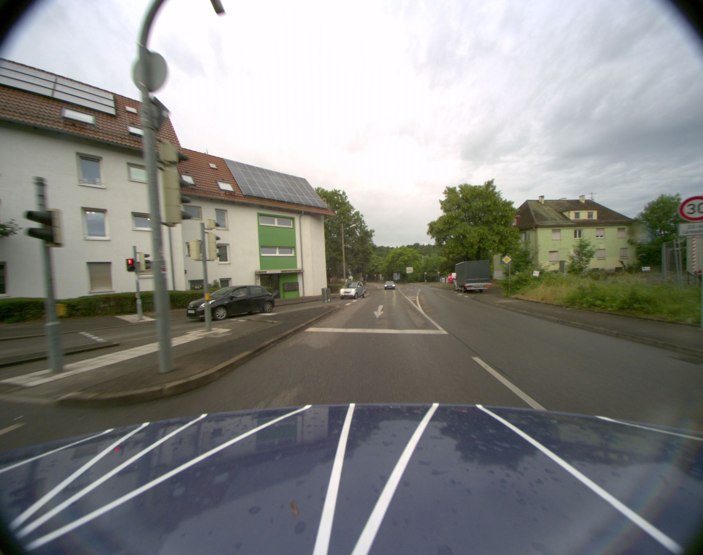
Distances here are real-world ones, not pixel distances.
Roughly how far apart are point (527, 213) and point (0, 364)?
46.2 m

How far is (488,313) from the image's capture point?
1143 cm

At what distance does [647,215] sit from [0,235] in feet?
190

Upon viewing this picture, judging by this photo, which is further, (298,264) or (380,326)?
(298,264)

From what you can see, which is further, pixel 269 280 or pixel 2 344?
pixel 269 280

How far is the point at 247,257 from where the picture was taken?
20.8 metres

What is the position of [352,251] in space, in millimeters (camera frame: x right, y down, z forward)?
(-61, -5114, 44131)

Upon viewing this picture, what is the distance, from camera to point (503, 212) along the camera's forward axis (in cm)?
2872

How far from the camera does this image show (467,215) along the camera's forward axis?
32351mm

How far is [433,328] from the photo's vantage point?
26.9ft

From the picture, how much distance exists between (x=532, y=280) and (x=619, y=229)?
105ft

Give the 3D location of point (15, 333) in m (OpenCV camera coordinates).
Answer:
(-12.04, 1.90, 8.82)

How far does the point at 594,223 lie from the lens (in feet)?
109

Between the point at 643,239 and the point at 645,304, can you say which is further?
the point at 643,239

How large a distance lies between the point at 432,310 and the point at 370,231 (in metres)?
30.7

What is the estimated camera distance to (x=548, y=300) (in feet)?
41.5

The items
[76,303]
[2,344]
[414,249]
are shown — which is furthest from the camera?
[414,249]

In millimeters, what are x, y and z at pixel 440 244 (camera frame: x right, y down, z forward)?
(11781, -4801, 33067)

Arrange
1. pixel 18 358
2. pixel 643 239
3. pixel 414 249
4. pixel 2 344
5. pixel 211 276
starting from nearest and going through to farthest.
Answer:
pixel 18 358, pixel 2 344, pixel 211 276, pixel 643 239, pixel 414 249

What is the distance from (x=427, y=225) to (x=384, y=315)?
86.7 ft

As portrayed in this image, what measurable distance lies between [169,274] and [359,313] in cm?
1172

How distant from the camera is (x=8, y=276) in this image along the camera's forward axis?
10.9m

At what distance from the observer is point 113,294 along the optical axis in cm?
1314
